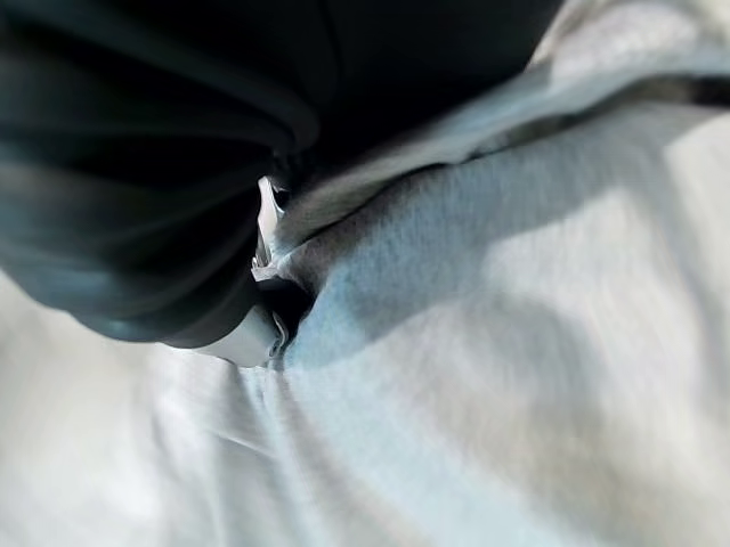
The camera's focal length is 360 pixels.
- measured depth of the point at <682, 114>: 3.5 in
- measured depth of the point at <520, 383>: 3.4 in
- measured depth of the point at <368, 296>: 3.0 in
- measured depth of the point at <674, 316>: 3.4 in
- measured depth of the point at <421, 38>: 2.0 in
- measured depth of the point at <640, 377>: 3.5 in
